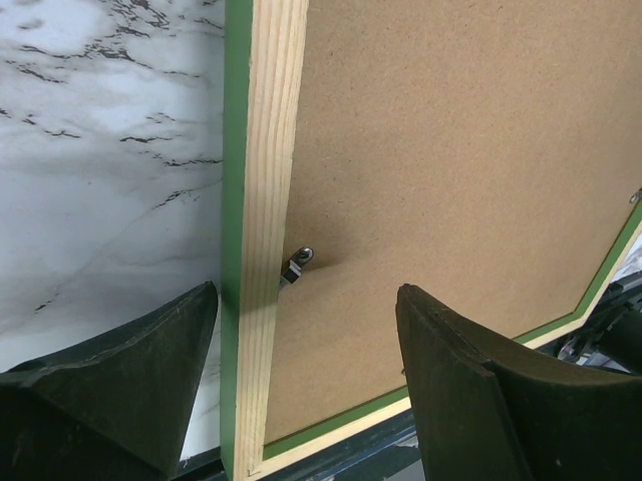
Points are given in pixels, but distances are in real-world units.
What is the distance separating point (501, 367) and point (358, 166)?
95 mm

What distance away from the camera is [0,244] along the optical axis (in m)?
0.11

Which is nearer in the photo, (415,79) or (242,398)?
(415,79)

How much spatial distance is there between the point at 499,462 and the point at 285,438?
0.556ft

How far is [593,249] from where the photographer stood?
31.3 cm

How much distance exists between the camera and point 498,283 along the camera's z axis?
0.26 m

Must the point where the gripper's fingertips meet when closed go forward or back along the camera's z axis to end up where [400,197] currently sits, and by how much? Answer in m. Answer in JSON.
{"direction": "forward", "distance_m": 0.020}

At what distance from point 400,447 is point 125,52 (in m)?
0.34

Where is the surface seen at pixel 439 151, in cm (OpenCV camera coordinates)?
(5.0, -4.0, 16.7)

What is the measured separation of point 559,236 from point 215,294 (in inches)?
9.32

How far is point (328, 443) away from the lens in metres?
0.23

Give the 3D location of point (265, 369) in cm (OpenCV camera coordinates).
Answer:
(-2.5, 5.2, 16.5)

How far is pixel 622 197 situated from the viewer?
291 mm

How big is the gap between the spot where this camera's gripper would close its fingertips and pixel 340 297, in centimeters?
3.6

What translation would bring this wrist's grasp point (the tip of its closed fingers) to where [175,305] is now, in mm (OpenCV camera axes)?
(-39, -1, -31)

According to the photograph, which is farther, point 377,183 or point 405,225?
point 405,225

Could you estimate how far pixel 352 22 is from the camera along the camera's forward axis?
11.9 centimetres

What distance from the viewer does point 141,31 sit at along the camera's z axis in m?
0.10

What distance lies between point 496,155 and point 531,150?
0.03 meters

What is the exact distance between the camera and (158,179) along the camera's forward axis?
0.12m

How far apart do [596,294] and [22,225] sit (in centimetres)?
41.7

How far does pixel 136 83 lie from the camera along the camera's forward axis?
0.11 metres

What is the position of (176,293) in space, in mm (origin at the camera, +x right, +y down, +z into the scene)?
(-55, 18, 145)

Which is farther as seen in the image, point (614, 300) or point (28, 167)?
point (614, 300)

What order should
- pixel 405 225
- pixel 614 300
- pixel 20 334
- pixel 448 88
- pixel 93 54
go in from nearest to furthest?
pixel 93 54 < pixel 20 334 < pixel 448 88 < pixel 405 225 < pixel 614 300

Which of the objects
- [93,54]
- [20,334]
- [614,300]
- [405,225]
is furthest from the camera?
[614,300]

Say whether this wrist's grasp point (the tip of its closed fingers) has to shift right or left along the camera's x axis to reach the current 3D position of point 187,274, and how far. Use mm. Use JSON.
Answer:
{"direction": "left", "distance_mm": 43}
